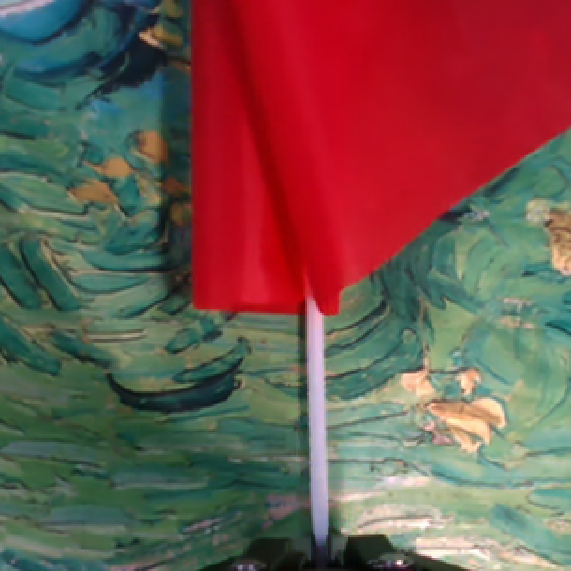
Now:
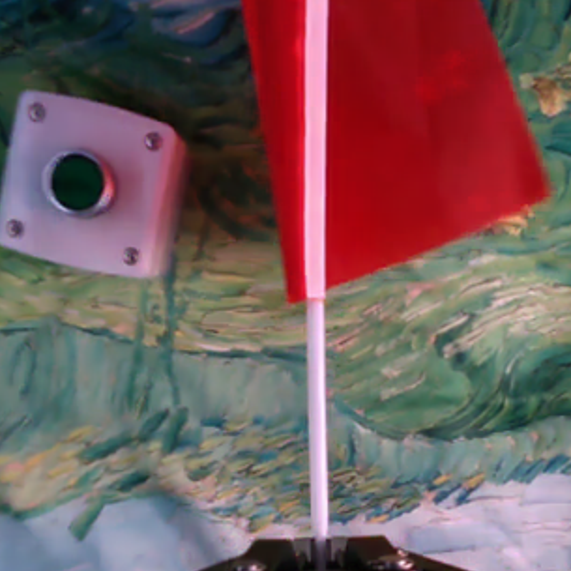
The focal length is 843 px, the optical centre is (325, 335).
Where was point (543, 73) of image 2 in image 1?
[567, 206]
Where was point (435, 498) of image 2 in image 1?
out of view
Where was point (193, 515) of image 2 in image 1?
out of view
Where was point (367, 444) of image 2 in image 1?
out of view
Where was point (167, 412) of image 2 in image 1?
out of view
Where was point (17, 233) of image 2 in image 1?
out of view
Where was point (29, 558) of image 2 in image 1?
out of view
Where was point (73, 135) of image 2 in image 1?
out of view
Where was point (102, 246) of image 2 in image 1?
out of view
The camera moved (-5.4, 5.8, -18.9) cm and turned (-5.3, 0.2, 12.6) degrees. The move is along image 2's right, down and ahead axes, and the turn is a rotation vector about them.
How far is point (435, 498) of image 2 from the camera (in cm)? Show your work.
In image 1: out of view, so can't triangulate
Depth by eye ≈ 48.1 cm
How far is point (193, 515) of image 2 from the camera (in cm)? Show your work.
In image 1: out of view, so can't triangulate
Depth by eye ≈ 47.4 cm
